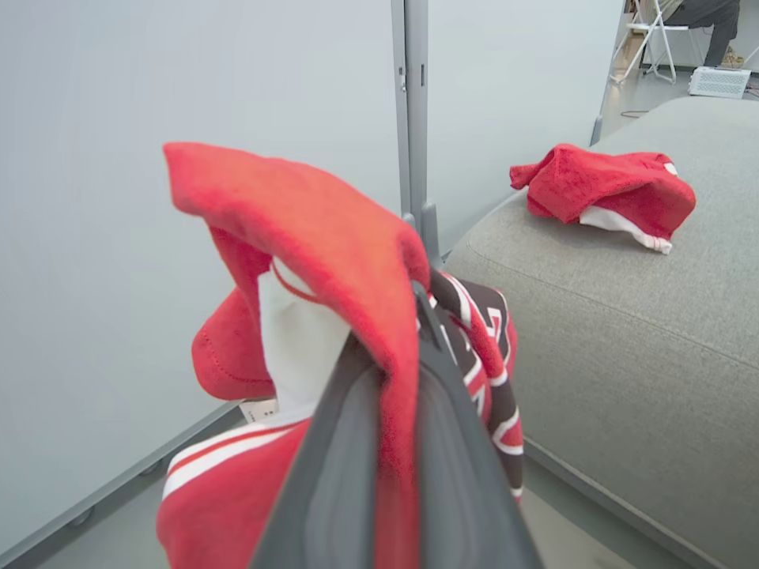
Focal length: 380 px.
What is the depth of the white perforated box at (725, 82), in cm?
226.0
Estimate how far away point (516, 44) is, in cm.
83.4
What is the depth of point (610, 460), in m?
0.401
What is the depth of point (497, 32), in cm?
77.3
